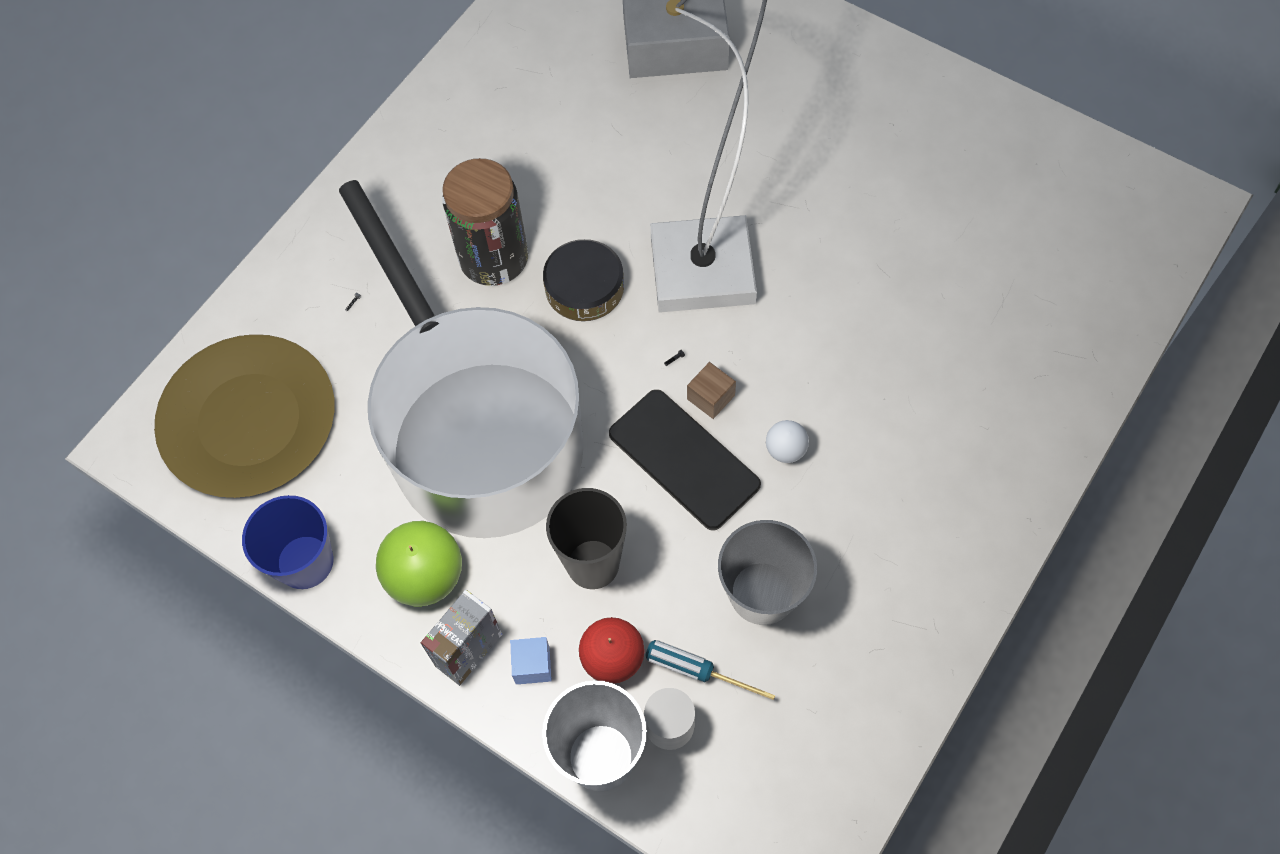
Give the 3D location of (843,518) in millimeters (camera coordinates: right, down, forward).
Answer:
(201, 91, 1351)

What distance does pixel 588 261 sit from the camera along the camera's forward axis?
144.1 centimetres

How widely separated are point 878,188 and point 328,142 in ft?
4.540

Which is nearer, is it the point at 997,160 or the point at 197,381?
the point at 197,381

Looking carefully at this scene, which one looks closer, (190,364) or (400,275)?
(400,275)

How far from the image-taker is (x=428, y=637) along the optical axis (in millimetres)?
1223

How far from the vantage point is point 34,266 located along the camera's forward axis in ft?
8.109

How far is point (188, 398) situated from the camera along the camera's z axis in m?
1.413

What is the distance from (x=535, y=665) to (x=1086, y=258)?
0.732 m

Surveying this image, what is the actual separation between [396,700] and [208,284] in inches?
33.46

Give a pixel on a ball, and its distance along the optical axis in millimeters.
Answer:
(787, 441), 1343 millimeters

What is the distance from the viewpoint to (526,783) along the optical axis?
6.782 ft

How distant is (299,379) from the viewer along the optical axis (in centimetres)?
142.0

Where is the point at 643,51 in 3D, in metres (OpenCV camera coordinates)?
(0.004, -0.423, 1.540)

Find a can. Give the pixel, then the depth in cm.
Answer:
(583, 280), 143.1 cm

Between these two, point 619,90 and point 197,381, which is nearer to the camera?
point 197,381

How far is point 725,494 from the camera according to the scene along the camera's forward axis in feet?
4.450

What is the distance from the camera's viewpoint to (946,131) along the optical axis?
1.541 metres

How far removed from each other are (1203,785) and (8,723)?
1828 mm
